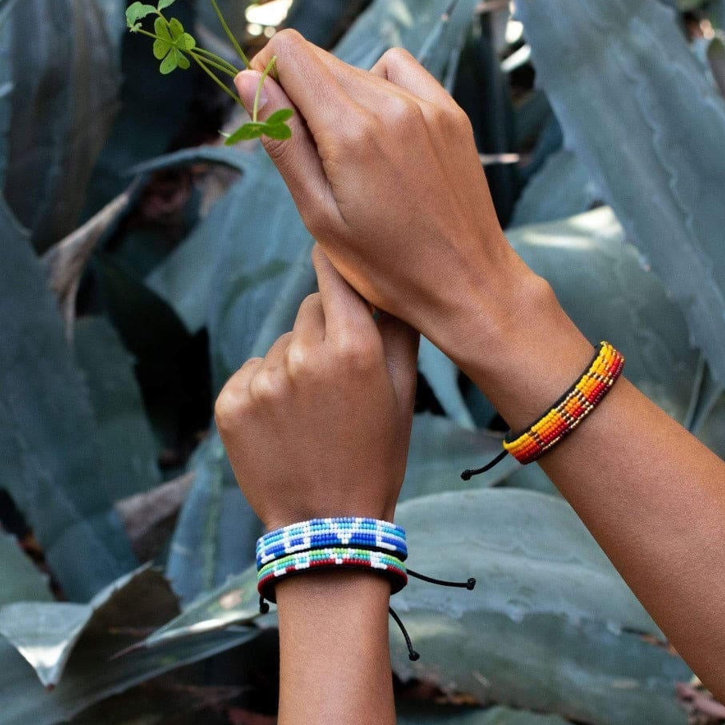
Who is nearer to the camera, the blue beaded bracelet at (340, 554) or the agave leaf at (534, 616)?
the blue beaded bracelet

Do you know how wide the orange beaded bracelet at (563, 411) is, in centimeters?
around 1.2cm

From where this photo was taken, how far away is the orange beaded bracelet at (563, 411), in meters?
around 0.565m

